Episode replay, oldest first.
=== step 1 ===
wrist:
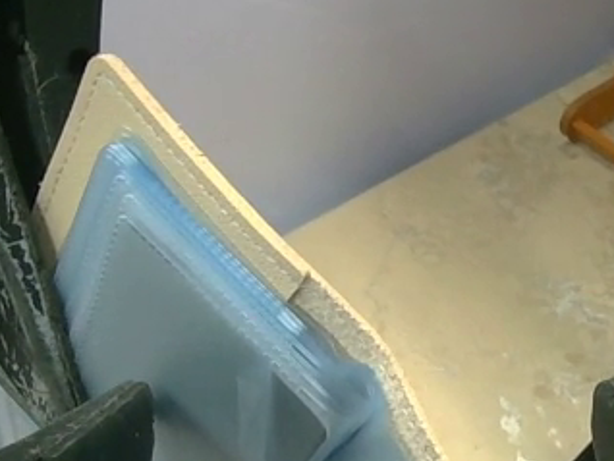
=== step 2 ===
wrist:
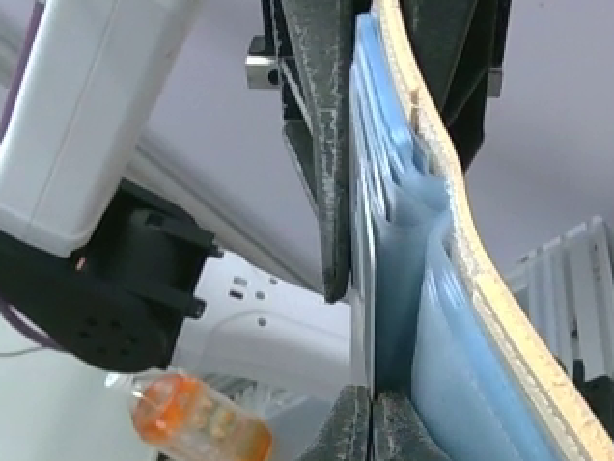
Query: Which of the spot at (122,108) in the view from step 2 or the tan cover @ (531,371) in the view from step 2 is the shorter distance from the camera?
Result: tan cover @ (531,371) in the view from step 2
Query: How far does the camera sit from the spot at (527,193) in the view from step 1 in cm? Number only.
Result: 68.2
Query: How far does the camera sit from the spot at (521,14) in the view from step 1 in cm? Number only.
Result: 73.6
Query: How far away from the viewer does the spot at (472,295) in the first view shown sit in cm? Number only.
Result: 62.3
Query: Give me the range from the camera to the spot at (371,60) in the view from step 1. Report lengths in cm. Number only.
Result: 70.1
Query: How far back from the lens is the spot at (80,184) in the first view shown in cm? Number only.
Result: 15.5
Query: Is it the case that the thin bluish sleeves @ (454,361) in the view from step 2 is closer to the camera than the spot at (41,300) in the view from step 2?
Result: yes
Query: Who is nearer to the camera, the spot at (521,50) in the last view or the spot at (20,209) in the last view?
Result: spot at (20,209) in the last view
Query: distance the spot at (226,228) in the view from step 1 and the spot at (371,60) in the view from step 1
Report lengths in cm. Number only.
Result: 59.5
